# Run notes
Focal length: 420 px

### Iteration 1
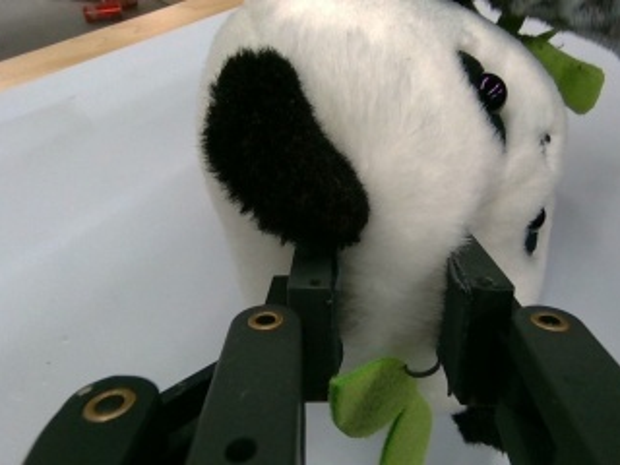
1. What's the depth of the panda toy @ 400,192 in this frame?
In this image, the depth of the panda toy @ 400,192 is roughly 109 mm.

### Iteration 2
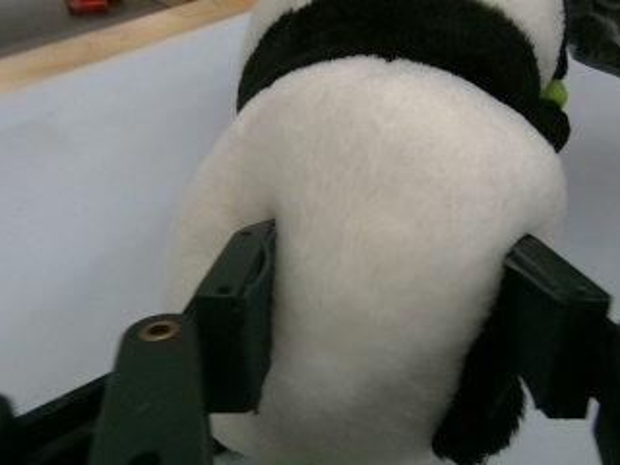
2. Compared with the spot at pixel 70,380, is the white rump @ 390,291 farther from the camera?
No.
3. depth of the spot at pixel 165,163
The spot at pixel 165,163 lies at roughly 260 mm from the camera.

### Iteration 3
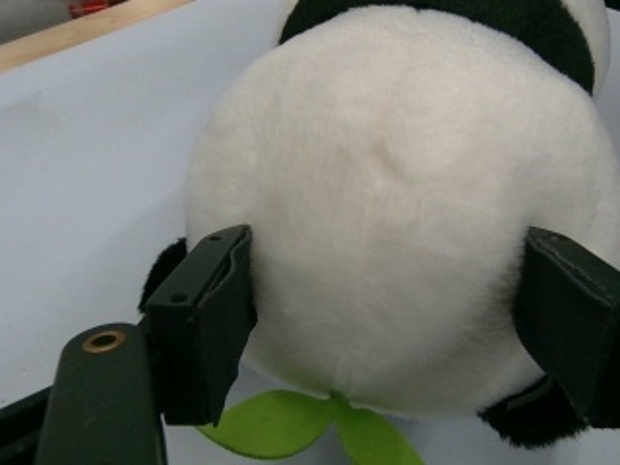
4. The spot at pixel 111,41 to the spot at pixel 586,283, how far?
The estimated distance from the spot at pixel 586,283 to the spot at pixel 111,41 is 347 mm.

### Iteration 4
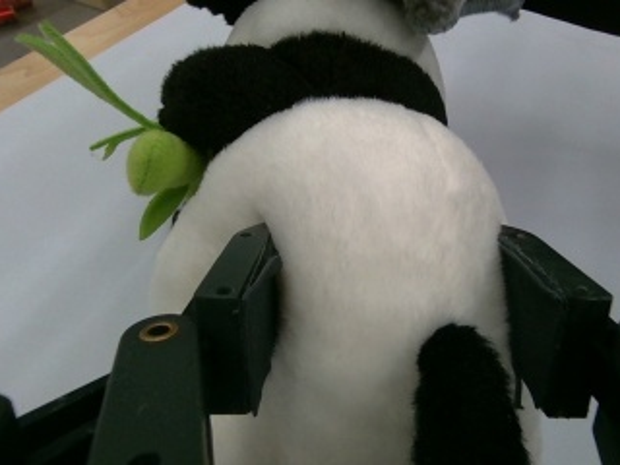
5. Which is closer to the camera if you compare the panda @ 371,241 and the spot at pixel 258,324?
Of the panda @ 371,241 and the spot at pixel 258,324, the camera is closer to the spot at pixel 258,324.
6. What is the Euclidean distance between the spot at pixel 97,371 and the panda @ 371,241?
Between the spot at pixel 97,371 and the panda @ 371,241, the distance is 162 mm.

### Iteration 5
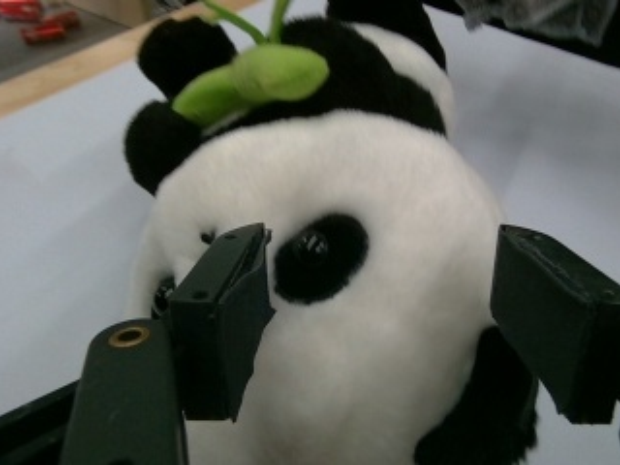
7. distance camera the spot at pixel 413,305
The image puts the spot at pixel 413,305 at a depth of 134 mm.
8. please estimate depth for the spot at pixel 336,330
The spot at pixel 336,330 sits 133 mm from the camera.
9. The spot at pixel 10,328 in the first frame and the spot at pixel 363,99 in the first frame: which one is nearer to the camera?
From the camera's viewpoint, the closer of the spot at pixel 10,328 in the first frame and the spot at pixel 363,99 in the first frame is the spot at pixel 363,99 in the first frame.
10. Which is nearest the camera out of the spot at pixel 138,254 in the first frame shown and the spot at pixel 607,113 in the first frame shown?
Between the spot at pixel 138,254 in the first frame shown and the spot at pixel 607,113 in the first frame shown, the one closer to the camera is the spot at pixel 138,254 in the first frame shown.
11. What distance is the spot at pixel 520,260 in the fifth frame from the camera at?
The spot at pixel 520,260 in the fifth frame is at a depth of 83 mm.
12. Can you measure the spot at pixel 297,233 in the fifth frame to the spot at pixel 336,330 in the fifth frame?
As the crow flies, the spot at pixel 297,233 in the fifth frame to the spot at pixel 336,330 in the fifth frame is 34 mm.
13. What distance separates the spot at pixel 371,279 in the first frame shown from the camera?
The distance from the camera to the spot at pixel 371,279 in the first frame shown is 103 mm.
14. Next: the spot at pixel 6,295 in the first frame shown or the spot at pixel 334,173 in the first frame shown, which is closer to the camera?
Between the spot at pixel 334,173 in the first frame shown and the spot at pixel 6,295 in the first frame shown, the nearer to the camera turns out to be the spot at pixel 334,173 in the first frame shown.
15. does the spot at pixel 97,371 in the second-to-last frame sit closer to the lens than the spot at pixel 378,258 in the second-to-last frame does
No.
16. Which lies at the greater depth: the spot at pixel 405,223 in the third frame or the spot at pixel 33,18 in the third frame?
Checking the spot at pixel 405,223 in the third frame against the spot at pixel 33,18 in the third frame, the farther from the camera turns out to be the spot at pixel 33,18 in the third frame.
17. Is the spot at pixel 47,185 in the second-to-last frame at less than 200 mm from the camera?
No.
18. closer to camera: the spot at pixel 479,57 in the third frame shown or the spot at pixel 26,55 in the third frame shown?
Of the spot at pixel 479,57 in the third frame shown and the spot at pixel 26,55 in the third frame shown, the one in front from the camera's view is the spot at pixel 479,57 in the third frame shown.
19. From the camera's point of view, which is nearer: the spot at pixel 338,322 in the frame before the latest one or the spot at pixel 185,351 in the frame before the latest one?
Between the spot at pixel 338,322 in the frame before the latest one and the spot at pixel 185,351 in the frame before the latest one, the one more in the foreground is the spot at pixel 185,351 in the frame before the latest one.
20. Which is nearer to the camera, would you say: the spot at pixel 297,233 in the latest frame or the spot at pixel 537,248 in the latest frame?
Weighing the spot at pixel 297,233 in the latest frame against the spot at pixel 537,248 in the latest frame for camera distance, the nearer is the spot at pixel 537,248 in the latest frame.
